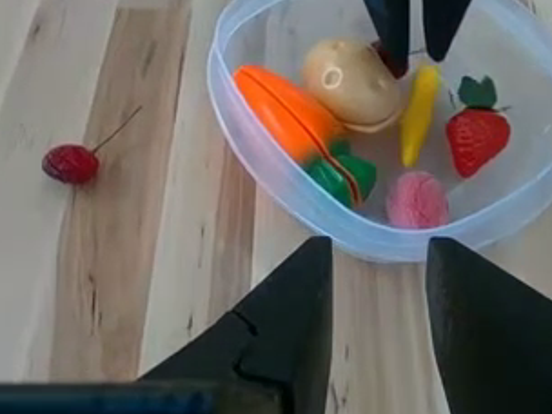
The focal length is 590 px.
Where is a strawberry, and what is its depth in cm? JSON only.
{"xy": [480, 126], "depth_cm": 29.6}
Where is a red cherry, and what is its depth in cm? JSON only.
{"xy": [71, 160], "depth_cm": 27.9}
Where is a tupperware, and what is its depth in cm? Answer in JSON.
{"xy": [302, 8], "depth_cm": 36.5}
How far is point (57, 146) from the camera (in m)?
0.29
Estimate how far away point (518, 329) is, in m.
0.07
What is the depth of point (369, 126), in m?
0.29
